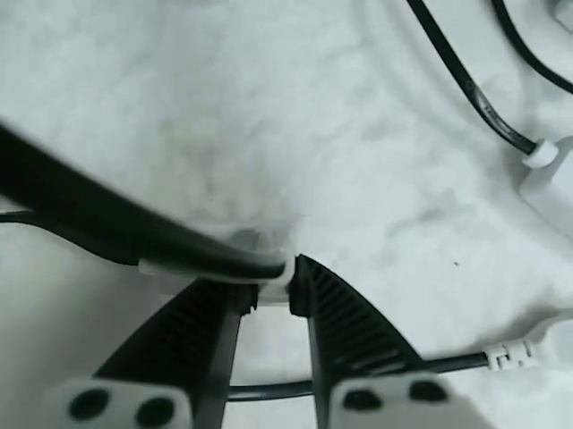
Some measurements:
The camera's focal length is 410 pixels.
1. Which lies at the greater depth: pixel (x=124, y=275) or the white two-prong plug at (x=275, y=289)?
pixel (x=124, y=275)
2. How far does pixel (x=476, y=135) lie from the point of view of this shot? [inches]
6.8 inches
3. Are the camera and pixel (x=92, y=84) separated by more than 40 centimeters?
no
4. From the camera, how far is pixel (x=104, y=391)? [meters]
0.075 meters
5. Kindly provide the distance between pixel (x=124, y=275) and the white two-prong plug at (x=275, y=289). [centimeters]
6.5 centimeters
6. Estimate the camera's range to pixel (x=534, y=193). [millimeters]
157 millimeters
